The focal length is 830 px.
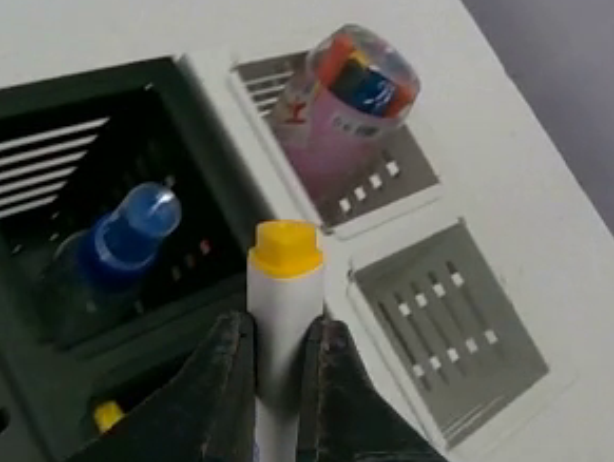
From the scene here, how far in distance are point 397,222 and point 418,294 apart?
3.1cm

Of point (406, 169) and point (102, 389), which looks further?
point (406, 169)

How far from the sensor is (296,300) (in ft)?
0.449

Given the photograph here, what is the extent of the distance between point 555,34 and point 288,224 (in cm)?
60.0

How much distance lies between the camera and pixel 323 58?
0.334m

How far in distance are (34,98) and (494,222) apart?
1.245 ft

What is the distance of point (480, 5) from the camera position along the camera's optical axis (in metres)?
0.721

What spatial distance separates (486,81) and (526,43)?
0.278ft

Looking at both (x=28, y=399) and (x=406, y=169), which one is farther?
(x=406, y=169)

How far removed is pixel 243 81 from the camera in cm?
33.4

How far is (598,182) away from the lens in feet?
2.287

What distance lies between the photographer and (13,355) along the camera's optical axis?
233mm

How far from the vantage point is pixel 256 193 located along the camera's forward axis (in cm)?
30.6

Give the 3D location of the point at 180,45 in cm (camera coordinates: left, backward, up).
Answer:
(7.4, -49.1, 10.9)

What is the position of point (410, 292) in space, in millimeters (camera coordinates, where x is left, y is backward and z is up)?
(-42, -338, -25)

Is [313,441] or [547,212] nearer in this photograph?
[313,441]

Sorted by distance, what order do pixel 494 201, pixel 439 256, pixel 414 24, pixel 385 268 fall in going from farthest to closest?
pixel 414 24 > pixel 494 201 > pixel 439 256 > pixel 385 268

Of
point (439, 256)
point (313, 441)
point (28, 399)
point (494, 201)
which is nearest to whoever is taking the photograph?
point (313, 441)

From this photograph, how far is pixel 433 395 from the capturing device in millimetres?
311

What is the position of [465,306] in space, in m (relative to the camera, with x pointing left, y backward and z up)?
(-0.068, -0.355, -0.033)

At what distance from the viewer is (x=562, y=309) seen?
0.579 m

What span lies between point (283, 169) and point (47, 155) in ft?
0.287

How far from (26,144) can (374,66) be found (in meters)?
0.137
